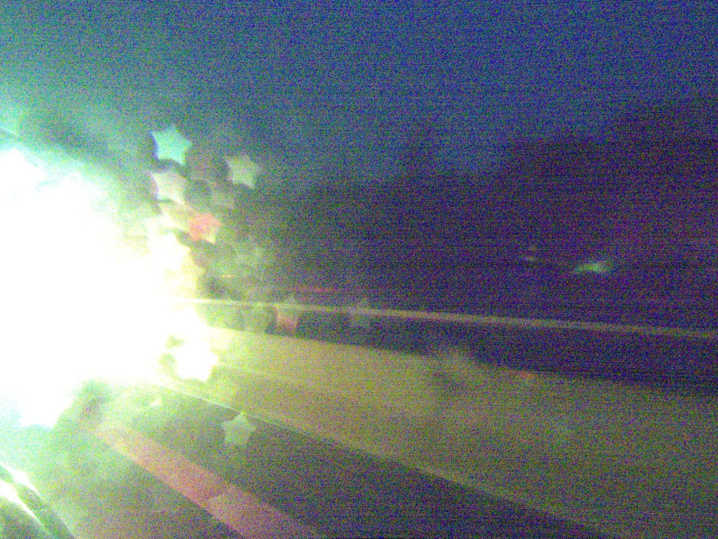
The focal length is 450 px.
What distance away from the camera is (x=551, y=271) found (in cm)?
3216

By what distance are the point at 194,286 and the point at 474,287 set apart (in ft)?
123

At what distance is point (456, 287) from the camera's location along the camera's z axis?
29.1 metres

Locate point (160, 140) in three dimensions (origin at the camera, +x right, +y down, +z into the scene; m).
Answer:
(-0.70, -0.45, 1.63)

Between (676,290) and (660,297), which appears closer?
(660,297)

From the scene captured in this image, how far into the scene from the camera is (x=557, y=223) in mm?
31403

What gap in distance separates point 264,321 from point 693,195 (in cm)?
2979

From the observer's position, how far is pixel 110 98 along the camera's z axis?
46.7 inches

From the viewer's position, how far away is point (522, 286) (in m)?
26.0

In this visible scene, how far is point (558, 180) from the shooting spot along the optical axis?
30.1 m

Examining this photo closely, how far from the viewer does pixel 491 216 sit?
104 ft

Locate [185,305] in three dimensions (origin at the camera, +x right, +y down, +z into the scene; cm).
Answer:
(-381, 78, 1004)

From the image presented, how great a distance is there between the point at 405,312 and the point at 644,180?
101 feet

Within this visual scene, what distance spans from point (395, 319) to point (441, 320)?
0.72 metres

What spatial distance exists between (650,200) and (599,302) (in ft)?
24.3

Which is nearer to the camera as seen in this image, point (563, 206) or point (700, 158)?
point (700, 158)

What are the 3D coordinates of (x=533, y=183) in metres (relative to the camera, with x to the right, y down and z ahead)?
(12.91, -6.19, 32.55)

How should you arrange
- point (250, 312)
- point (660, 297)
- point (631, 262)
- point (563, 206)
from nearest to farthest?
point (250, 312)
point (660, 297)
point (631, 262)
point (563, 206)

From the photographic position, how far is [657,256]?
25743 millimetres

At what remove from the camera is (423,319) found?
18.6 ft

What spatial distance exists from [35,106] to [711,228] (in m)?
31.3

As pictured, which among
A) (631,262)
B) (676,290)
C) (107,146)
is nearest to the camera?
(107,146)

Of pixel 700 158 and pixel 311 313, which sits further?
pixel 700 158
